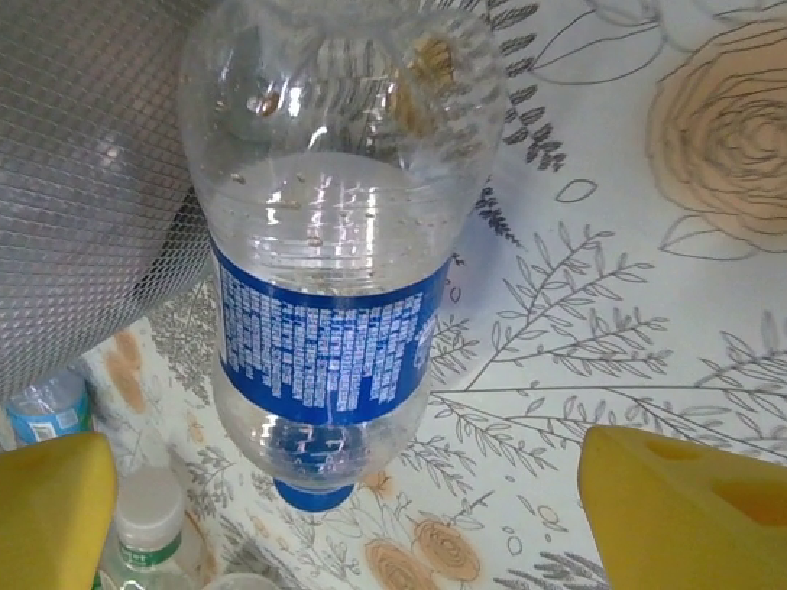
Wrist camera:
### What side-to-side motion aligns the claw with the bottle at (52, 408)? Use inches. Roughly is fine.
left: 8

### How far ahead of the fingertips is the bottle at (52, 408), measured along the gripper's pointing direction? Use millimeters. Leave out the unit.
237

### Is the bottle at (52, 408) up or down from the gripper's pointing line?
down

